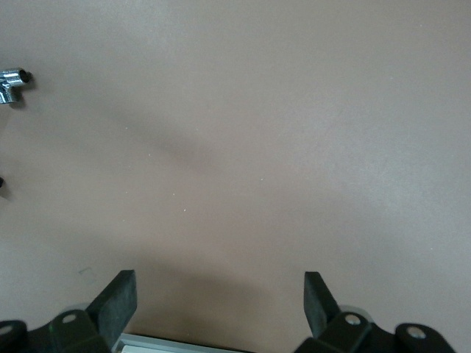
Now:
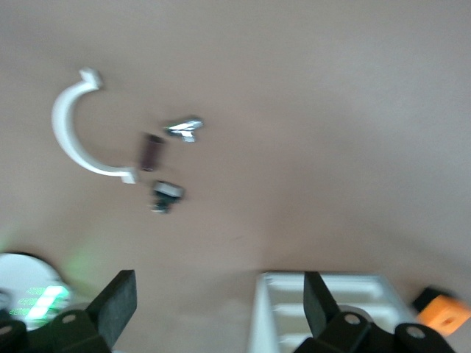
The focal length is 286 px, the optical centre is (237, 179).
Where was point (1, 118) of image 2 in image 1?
out of view
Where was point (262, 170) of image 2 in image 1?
[120, 166]
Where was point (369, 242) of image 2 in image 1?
[283, 305]
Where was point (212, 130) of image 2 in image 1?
[48, 94]
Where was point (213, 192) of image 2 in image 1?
[49, 190]
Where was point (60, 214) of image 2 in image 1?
out of view
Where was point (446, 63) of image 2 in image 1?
[377, 40]
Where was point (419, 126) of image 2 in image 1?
[347, 128]
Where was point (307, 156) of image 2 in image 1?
[186, 153]
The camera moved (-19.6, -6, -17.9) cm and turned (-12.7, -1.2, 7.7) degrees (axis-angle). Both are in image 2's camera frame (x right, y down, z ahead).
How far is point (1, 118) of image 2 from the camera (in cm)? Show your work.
Match in image 1: out of view, so can't triangulate
Depth: about 48.2 cm
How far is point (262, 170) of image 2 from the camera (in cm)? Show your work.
Match in image 1: (120, 166)
Lens distortion: small
With the camera's turn undone = (120, 166) rotated by (12.7, 1.2, -7.7) degrees = (119, 117)
Parallax in x = 119 - 262 = -143 px
Pixels from centre = 119 - 237 = -118 px
Depth = (focal length * move right - pixels from centre * move ahead) / parallax = (286 * (-19.6) - (-118) * (-17.9)) / (-143) = (-5605.6 - 2112.2) / (-143) = -7717.8 / (-143) = 54.0 cm
